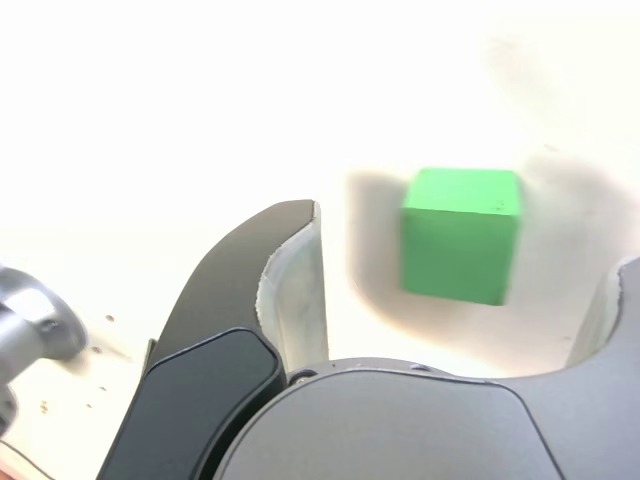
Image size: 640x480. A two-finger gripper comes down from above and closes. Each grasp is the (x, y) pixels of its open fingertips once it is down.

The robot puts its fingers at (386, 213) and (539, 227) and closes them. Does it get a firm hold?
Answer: Yes

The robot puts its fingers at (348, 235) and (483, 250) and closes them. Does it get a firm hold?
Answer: No

